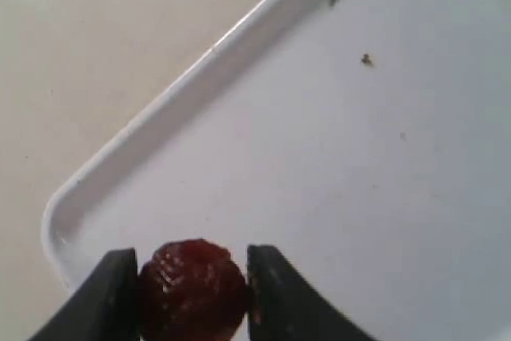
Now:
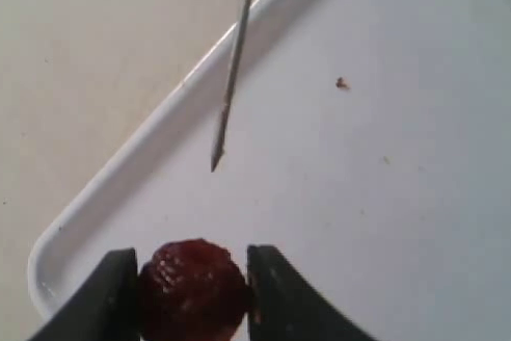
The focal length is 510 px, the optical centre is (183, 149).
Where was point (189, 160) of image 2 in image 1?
[210, 126]
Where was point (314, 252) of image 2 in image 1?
[324, 222]
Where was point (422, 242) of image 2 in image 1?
[431, 219]
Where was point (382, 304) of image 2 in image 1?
[387, 277]
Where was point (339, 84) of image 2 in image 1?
[364, 60]
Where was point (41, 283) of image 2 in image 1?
[54, 234]
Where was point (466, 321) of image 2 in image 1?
[469, 300]
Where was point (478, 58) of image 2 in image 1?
[501, 43]
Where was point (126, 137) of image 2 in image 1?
[151, 101]
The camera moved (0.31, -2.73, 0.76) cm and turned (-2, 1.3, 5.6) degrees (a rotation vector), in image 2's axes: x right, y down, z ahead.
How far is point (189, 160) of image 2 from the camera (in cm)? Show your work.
Match in image 1: (210, 126)
Lens distortion: small
Corrected for the turn = (210, 126) rotated by (2, -1.3, -5.6) degrees = (195, 106)
Shift in y = 106 − 160 = -54 px
Pixels from centre = 106 − 149 = -43 px
Depth = (focal length × move down − pixels from centre × move ahead) / shift = (510 × (-2.73) − (-43) × 0.76) / (-54) = (-1392.3 − (-32.68)) / (-54) = -1359.62 / (-54) = 25.2 cm
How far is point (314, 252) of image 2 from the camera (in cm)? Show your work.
Match in image 1: (324, 222)
Lens distortion: small
Corrected for the turn = (324, 222) rotated by (2, -1.3, -5.6) degrees = (317, 190)
Shift in y = 190 − 252 = -62 px
Pixels from centre = 190 − 149 = 41 px
Depth = (focal length × move down − pixels from centre × move ahead) / shift = (510 × (-2.73) − 41 × 0.76) / (-62) = (-1392.3 − 31.16) / (-62) = -1423.46 / (-62) = 23.0 cm
